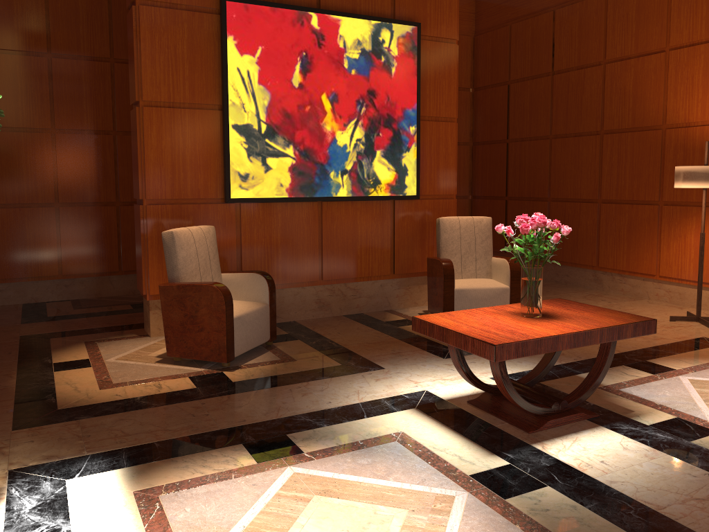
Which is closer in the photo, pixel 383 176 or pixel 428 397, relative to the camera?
pixel 428 397

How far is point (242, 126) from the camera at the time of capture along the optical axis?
532cm

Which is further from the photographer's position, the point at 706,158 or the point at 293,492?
the point at 706,158

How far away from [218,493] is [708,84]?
5.90 metres

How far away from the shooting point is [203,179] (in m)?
5.26

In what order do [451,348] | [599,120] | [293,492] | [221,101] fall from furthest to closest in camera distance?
[599,120] → [221,101] → [451,348] → [293,492]

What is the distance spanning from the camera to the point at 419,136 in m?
6.16

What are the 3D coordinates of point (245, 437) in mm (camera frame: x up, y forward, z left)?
(-1008, 3157, 561)

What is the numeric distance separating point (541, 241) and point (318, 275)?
9.19 feet

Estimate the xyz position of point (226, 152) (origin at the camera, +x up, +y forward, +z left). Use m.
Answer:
(0.76, 5.26, 1.10)

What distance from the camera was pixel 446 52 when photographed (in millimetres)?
6303

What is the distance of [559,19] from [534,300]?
17.9 ft

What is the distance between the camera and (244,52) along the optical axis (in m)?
5.27

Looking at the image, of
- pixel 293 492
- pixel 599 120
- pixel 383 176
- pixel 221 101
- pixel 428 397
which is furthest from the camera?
pixel 599 120

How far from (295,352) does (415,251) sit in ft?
6.83

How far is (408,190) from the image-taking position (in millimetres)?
6154

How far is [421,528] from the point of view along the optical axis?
2318 mm

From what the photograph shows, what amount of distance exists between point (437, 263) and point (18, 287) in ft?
14.9

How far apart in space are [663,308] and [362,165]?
3431 mm

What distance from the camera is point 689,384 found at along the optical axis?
396 cm

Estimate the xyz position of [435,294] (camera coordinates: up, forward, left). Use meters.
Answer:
(-0.49, 5.75, -0.76)

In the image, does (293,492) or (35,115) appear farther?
(35,115)

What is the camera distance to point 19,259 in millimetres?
6596
